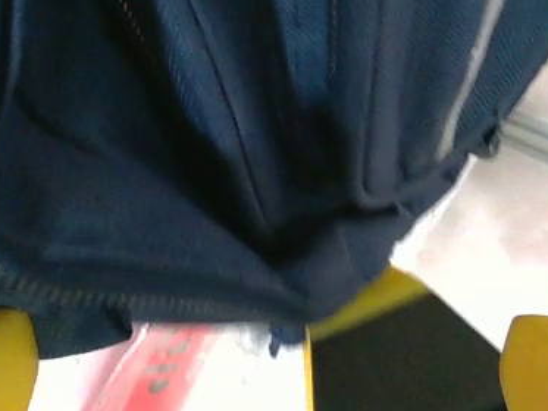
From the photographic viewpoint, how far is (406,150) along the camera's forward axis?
15.4 cm

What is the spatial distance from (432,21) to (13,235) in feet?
0.297

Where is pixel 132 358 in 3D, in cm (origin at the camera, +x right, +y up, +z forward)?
(-5.6, -6.0, 23.1)

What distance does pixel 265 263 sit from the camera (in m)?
0.124

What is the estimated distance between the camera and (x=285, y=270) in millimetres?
129

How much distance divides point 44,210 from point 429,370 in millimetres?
110

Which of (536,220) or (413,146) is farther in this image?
(536,220)

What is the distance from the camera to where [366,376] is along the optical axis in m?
0.151

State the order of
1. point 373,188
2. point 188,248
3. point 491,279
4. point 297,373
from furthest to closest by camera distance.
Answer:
point 491,279 > point 297,373 > point 373,188 > point 188,248

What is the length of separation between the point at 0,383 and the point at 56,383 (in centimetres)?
12.1

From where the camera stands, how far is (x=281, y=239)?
0.130 m

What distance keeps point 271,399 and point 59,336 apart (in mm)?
350

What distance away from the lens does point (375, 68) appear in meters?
0.109

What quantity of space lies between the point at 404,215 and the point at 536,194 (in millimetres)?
606

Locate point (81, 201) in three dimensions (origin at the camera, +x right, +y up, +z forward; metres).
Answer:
(-0.029, 0.001, 0.085)

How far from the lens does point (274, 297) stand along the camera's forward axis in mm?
126

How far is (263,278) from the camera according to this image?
12.1cm

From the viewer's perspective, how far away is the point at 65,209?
0.083 metres

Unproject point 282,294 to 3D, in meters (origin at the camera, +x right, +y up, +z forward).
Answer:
(0.002, -0.019, 0.128)

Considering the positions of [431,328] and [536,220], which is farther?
[536,220]

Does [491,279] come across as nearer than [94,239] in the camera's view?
No

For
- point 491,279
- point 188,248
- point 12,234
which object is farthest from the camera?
point 491,279

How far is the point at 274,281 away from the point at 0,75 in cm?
7.3
